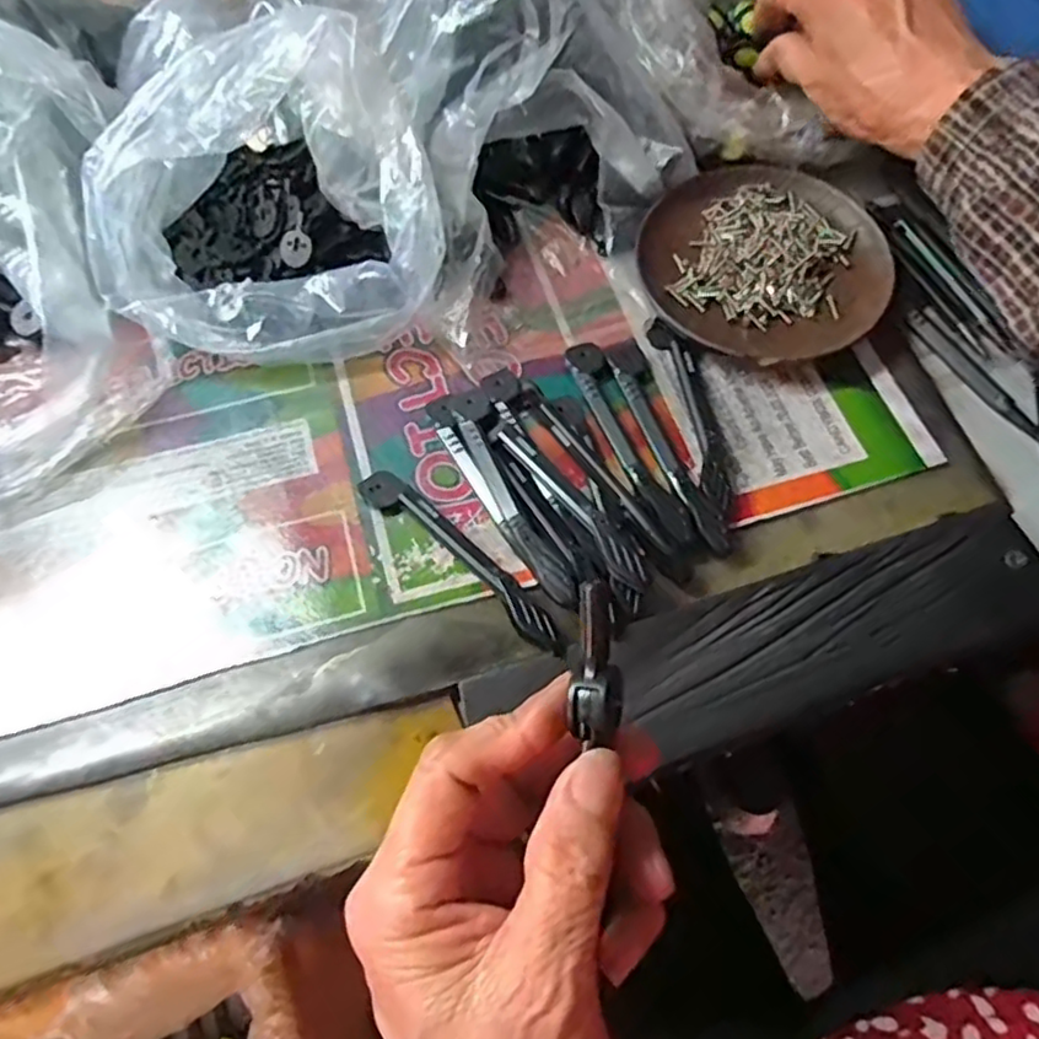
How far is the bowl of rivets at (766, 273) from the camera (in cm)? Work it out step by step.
Edges: (636, 264), (894, 264)
Physical size ≈ 12.2 cm
Size in the image = 894 - 636 = 258 px
Focal length ≈ 760 px
Depth = focal length * physical size / size in the image = 760 * 12.2 / 258 = 35.9 cm
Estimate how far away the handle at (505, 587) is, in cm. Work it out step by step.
Edges: (367, 477), (566, 651)
Physical size ≈ 10.2 cm
Size in the image = sqrt((566 - 367)^2 + (651 - 477)^2) = 264 px
Depth = focal length * physical size / size in the image = 760 * 10.2 / 264 = 29.4 cm
